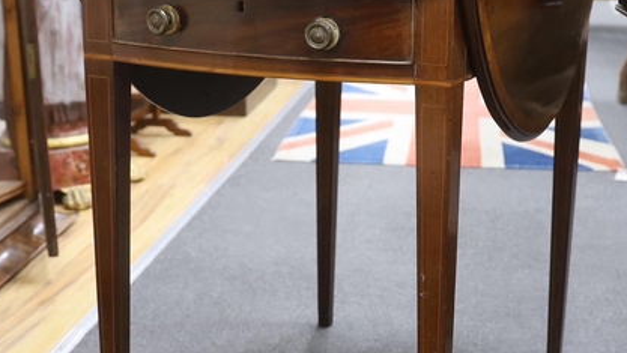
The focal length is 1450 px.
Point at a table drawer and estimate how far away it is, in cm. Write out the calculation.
Pixel: (266, 21)
Opposite edges: (113, 12), (411, 30)
Size in pixels = √((411 − 113)² + (30 − 12)²) = 299 px
True size ≈ 37.6 cm
Distance = focal length × true size ÷ size in pixels = 1450 × 37.6 ÷ 299 = 182.3 cm
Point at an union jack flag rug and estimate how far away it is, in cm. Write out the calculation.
Pixel: (396, 131)
Opposite edges: (293, 125), (615, 149)
Size in pixels = √((615 − 293)² + (149 − 125)²) = 323 px
True size ≈ 98.9 cm
Distance = focal length × true size ÷ size in pixels = 1450 × 98.9 ÷ 323 = 444.0 cm
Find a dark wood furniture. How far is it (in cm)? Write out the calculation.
Pixel: (328, 45)
Opposite edges: (93, 108), (581, 81)
Size in pixels = √((581 − 93)² + (108 − 81)²) = 489 px
True size ≈ 63.2 cm
Distance = focal length × true size ÷ size in pixels = 1450 × 63.2 ÷ 489 = 187.4 cm
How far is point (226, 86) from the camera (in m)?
2.25
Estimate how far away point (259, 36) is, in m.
1.84
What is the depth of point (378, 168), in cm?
404.0
